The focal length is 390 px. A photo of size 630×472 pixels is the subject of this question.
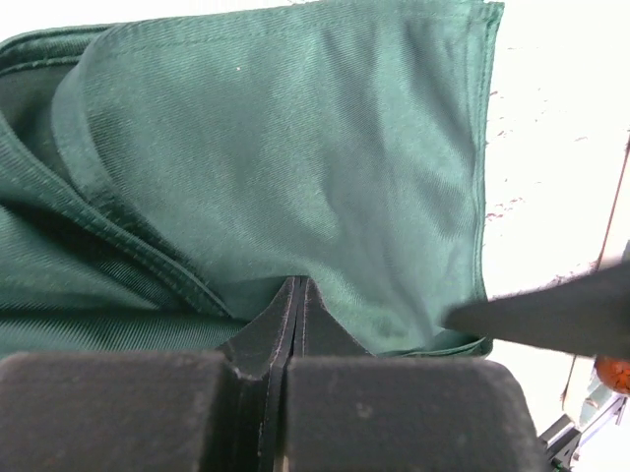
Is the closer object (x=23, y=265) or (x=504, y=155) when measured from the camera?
(x=23, y=265)

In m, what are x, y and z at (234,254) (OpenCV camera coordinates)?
(-0.028, 0.004, 0.129)

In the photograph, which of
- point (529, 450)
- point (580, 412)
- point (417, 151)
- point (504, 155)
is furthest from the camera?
point (580, 412)

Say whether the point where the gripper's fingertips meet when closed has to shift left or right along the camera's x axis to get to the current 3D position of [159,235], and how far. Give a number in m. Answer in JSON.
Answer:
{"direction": "left", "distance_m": 0.041}

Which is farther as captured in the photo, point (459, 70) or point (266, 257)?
point (459, 70)

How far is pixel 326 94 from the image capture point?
14.1cm

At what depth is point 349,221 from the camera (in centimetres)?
16.2

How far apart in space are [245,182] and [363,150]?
0.183ft

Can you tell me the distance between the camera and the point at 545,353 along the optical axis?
0.359 metres

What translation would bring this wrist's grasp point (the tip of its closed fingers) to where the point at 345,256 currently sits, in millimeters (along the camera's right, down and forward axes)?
(18, -12, 14)

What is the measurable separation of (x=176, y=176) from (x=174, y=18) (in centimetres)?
4.3

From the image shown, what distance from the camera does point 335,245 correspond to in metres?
0.158

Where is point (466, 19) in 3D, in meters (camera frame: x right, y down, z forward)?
(0.067, -0.101, 0.173)

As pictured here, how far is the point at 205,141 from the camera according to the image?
117mm

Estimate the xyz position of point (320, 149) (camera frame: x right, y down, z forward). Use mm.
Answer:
(1, -34, 145)

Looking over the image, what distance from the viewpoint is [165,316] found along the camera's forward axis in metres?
0.120

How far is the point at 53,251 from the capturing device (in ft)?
0.322

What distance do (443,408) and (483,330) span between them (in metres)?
0.144

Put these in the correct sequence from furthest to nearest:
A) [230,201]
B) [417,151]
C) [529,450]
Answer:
[417,151]
[230,201]
[529,450]

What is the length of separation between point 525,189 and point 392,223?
12.9 cm

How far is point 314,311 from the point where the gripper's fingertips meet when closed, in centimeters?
3.9

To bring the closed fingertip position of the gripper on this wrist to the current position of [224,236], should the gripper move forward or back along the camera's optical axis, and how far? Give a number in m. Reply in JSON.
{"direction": "back", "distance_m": 0.023}

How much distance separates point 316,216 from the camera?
150mm

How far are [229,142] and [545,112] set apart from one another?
0.219 metres

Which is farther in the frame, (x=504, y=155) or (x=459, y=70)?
(x=504, y=155)

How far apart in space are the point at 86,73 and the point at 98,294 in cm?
5.8

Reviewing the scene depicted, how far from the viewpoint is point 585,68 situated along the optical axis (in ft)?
0.864
